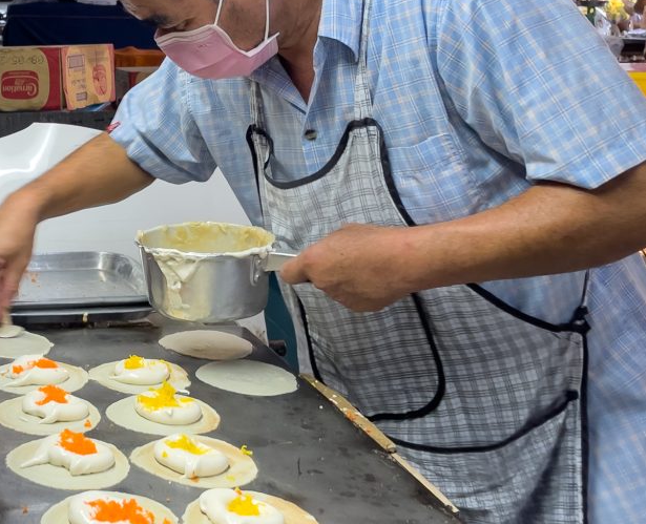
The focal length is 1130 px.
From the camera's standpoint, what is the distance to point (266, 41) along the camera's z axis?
182 cm

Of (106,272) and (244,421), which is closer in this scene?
(244,421)

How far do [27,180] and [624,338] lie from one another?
183cm

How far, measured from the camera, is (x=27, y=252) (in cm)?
193

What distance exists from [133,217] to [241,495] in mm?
1751

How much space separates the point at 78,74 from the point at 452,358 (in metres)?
3.72

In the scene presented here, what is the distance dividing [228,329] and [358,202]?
0.79 m

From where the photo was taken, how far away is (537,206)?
5.42 ft

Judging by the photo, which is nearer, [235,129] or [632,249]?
[632,249]

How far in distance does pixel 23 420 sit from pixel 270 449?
0.45 m

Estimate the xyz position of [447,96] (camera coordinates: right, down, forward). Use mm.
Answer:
(198, -264, 1815)

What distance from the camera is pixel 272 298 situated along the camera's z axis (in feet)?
10.9

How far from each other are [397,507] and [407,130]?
1.99ft

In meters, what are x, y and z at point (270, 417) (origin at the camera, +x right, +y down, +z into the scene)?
(-0.09, 0.28, 2.00)

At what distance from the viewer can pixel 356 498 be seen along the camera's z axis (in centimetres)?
164

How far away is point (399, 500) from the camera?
5.34ft

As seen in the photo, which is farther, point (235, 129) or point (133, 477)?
point (235, 129)

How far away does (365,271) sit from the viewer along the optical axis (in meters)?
1.71

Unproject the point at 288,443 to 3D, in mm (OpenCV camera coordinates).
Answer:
(-58, 303, 1888)

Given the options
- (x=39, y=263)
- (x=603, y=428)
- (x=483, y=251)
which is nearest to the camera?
(x=483, y=251)

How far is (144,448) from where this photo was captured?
185 centimetres

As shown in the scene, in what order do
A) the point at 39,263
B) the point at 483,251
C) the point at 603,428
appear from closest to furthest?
1. the point at 483,251
2. the point at 603,428
3. the point at 39,263

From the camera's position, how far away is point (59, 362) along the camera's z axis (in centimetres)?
229
